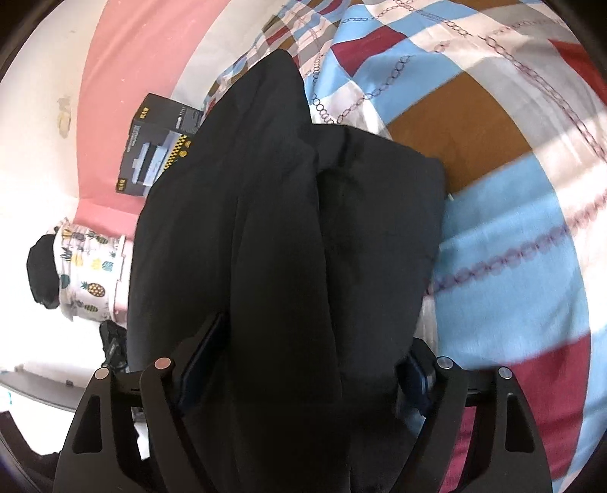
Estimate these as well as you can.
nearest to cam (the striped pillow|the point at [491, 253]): no striped pillow in this image
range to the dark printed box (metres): 0.640
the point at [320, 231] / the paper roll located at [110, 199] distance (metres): not found
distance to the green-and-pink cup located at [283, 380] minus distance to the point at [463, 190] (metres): not in this picture
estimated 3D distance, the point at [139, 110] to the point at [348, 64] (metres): 0.715
